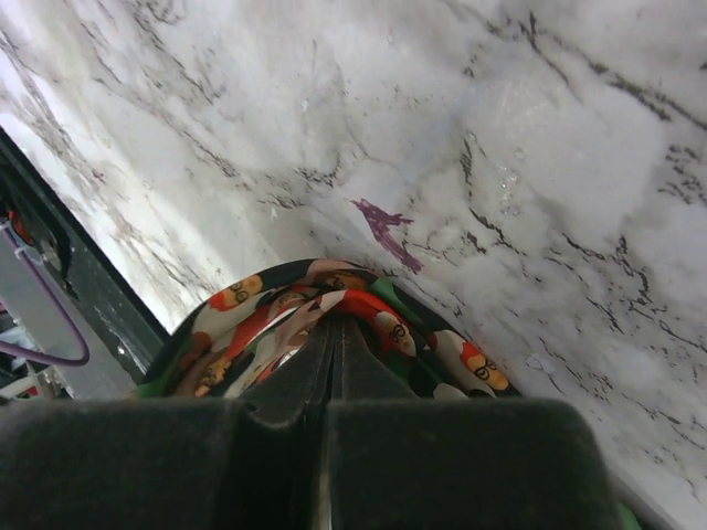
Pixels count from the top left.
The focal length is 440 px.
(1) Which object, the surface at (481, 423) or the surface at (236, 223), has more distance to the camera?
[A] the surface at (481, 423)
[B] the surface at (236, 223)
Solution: [B] the surface at (236, 223)
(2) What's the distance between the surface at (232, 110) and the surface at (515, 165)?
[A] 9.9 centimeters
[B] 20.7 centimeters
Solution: [A] 9.9 centimeters
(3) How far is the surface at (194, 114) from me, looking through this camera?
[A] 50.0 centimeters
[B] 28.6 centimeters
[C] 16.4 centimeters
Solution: [C] 16.4 centimeters
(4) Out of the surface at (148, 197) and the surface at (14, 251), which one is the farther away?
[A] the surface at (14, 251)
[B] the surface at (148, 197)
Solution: [A] the surface at (14, 251)
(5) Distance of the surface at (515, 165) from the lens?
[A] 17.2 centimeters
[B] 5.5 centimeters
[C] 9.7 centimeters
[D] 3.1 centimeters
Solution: [C] 9.7 centimeters
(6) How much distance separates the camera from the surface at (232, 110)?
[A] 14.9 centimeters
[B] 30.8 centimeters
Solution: [A] 14.9 centimeters
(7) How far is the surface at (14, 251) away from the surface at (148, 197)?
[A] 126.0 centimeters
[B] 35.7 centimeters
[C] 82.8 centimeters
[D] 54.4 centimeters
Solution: [B] 35.7 centimeters
